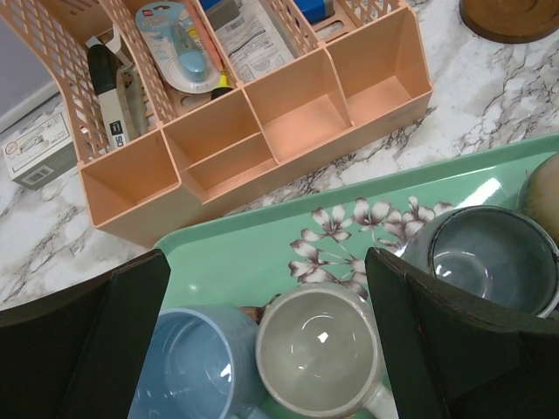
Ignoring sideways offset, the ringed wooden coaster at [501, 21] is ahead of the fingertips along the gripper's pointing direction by 31.2 cm.
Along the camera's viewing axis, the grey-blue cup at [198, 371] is 30.9 cm out.
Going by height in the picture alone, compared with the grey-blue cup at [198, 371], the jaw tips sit higher.
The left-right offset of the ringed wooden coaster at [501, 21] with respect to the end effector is 24.7 cm right.
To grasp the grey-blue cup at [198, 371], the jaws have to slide left.
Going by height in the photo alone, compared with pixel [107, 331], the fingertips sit higher.
